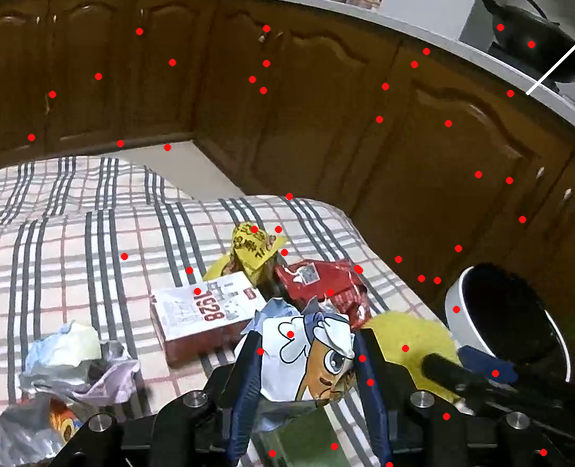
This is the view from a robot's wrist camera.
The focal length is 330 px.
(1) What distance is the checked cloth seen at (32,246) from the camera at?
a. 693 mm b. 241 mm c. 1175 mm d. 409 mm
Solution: b. 241 mm
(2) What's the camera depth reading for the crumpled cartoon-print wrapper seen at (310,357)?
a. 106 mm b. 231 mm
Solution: a. 106 mm
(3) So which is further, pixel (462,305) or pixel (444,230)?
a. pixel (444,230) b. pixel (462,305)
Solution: a. pixel (444,230)
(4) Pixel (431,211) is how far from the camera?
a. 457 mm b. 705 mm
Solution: b. 705 mm
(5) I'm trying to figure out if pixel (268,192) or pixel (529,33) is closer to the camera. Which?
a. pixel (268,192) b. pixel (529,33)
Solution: b. pixel (529,33)
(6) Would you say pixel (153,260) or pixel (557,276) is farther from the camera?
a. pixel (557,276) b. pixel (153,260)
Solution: a. pixel (557,276)
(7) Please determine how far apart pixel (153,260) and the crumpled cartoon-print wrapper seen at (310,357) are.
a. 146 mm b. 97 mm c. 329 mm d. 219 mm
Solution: d. 219 mm
